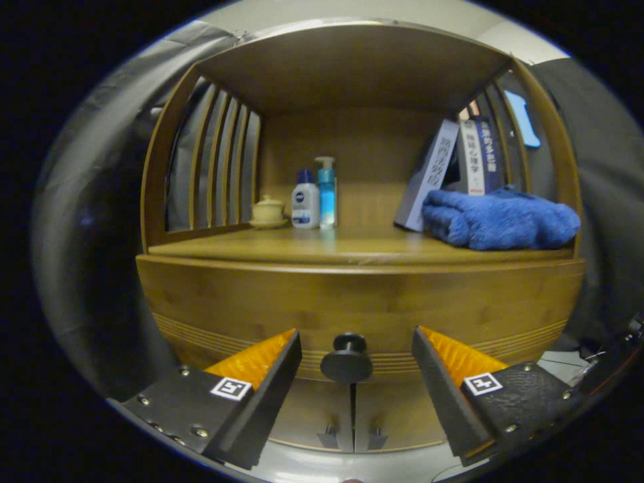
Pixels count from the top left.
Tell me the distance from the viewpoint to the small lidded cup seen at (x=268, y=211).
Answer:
459 mm
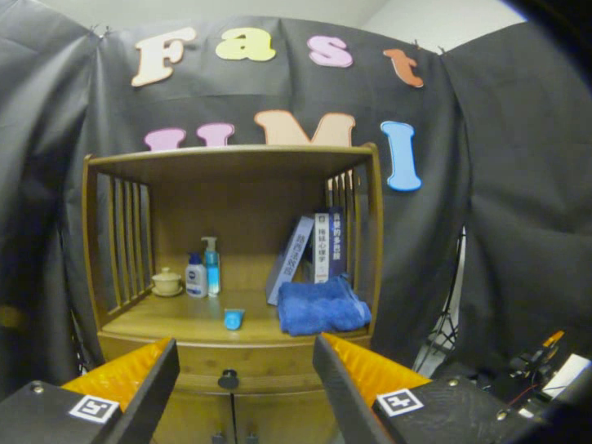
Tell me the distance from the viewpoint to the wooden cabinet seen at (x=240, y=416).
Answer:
402 mm
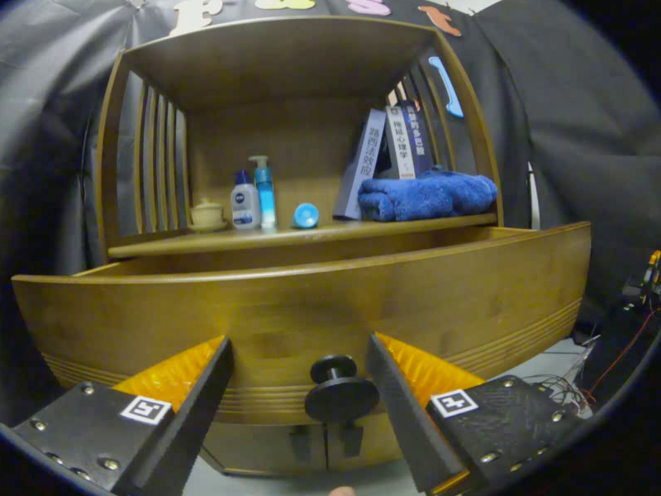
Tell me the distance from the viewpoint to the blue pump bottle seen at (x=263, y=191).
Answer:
547 mm
